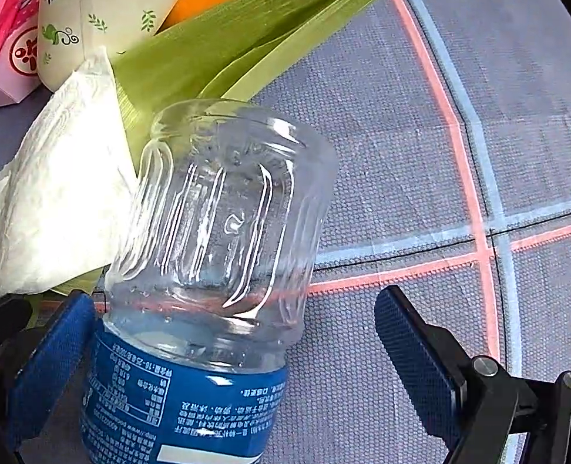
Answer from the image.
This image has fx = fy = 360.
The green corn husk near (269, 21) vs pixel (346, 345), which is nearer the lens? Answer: the green corn husk near (269, 21)
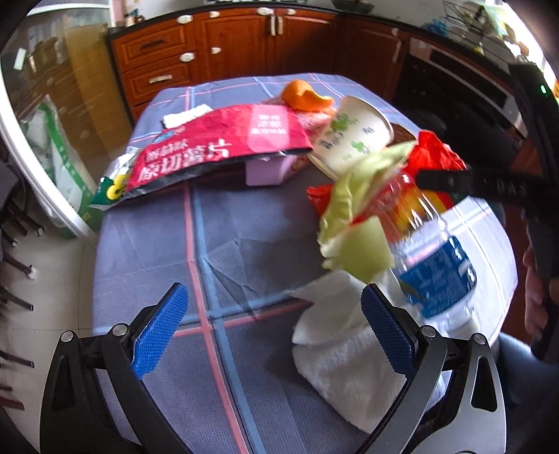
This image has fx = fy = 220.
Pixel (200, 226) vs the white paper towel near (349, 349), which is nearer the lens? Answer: the white paper towel near (349, 349)
